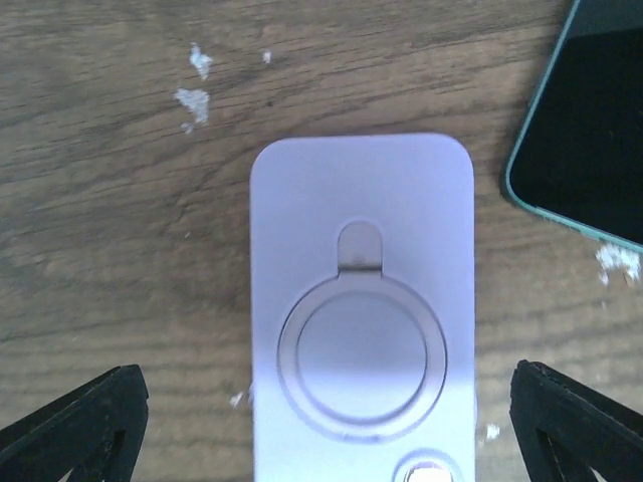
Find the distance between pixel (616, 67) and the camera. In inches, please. 5.0 inches
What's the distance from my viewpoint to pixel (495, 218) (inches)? 5.5 inches
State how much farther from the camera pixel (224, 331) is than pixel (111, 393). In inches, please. 2.7 inches
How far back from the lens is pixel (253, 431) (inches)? 5.4 inches
